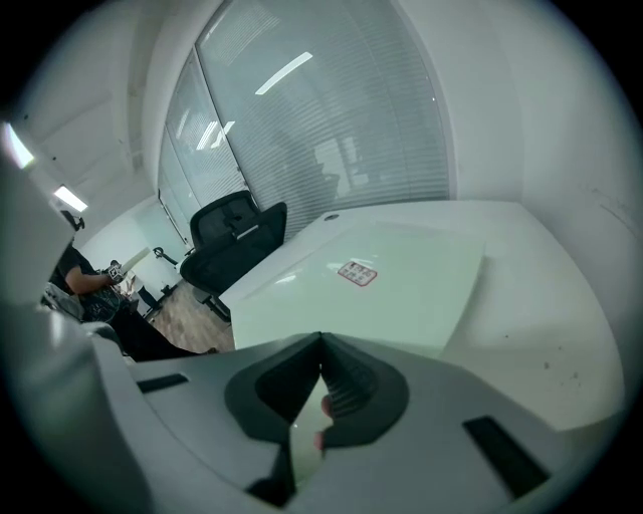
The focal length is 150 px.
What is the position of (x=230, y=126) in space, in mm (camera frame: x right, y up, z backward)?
(-575, 813, -685)

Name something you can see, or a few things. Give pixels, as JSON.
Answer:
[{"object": "pale green folder", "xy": [402, 277]}]

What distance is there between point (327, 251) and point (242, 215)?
17.00 inches

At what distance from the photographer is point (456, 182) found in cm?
40.3

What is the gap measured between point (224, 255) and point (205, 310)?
1.908 metres

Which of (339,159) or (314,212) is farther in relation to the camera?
(314,212)

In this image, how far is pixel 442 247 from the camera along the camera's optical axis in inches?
9.97

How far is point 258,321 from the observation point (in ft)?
0.879

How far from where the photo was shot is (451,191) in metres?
0.431

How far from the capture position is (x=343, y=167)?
589 millimetres

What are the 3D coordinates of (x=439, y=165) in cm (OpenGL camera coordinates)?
(41.0, 32.4, -40.6)

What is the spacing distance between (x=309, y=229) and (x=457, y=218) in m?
0.503

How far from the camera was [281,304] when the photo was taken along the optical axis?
0.289 meters

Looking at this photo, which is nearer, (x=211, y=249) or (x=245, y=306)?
(x=245, y=306)

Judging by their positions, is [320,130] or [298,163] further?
[298,163]

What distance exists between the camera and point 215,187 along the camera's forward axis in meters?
1.096

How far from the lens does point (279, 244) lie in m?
0.776

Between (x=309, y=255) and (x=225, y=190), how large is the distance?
3.745 feet
